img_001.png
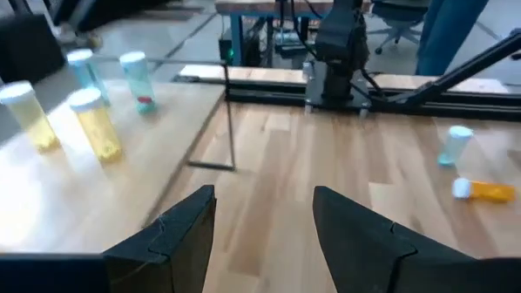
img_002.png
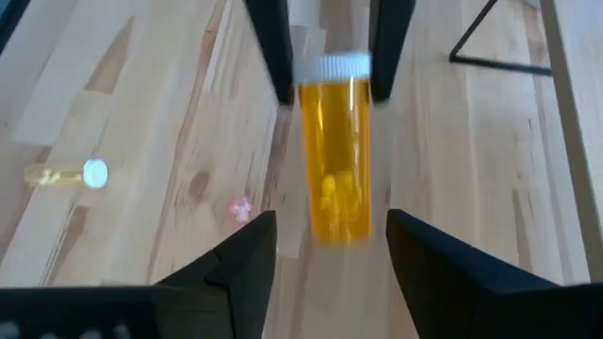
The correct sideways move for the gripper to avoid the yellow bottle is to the right.
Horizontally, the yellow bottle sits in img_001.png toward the left.
